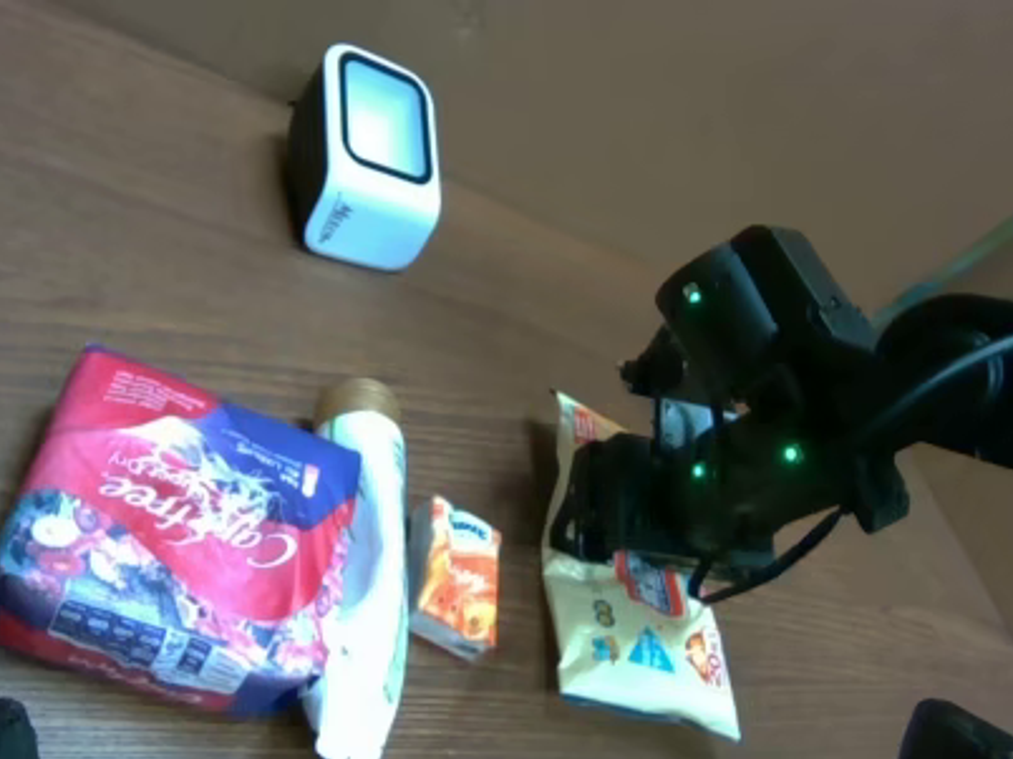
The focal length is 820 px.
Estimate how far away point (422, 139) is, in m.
0.554
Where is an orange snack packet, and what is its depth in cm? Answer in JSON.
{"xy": [452, 538], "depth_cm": 43.6}
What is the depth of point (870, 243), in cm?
89.6
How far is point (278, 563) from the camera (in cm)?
32.5
